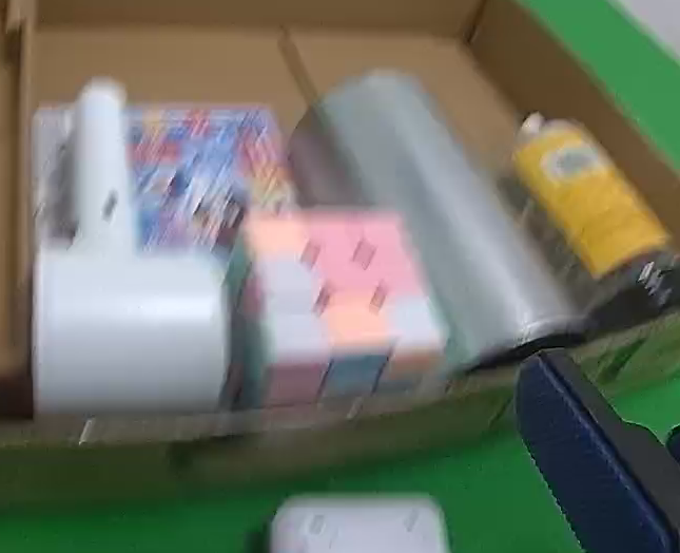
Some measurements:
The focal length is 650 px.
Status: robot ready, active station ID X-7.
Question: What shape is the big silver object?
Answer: It is a cylinder.

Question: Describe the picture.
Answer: A blurry view of an open cardboard box holding several assorted objects on a green surface, with part of a gripper at the right.

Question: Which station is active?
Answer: Station X-7.

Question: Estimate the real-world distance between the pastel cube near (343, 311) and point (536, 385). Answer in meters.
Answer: 0.097 m.

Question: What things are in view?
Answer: A cardboard box, a white hair-dryer-like object, a colourful flat item, a pastel cube, a silver cylinder, a yellow-labelled container, a small white object and a dark blue gripper finger.

